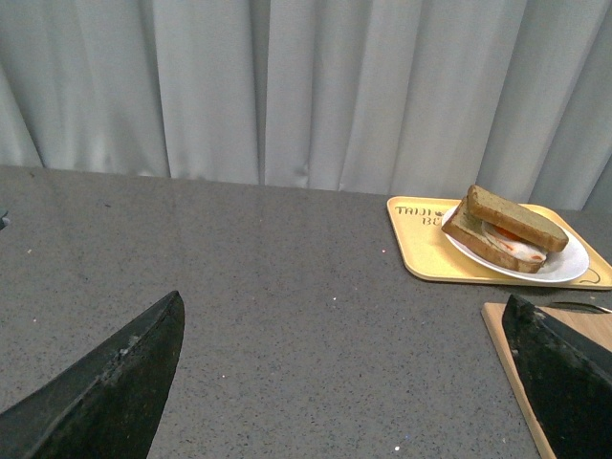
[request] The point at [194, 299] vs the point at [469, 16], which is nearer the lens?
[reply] The point at [194, 299].
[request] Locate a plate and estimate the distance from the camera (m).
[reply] [570, 264], 0.54m
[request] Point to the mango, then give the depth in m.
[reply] No mango in view, so I can't say.
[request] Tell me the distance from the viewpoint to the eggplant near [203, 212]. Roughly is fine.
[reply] No eggplant in view, so I can't say.
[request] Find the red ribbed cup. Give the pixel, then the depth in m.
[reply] I can't find the red ribbed cup in this picture.
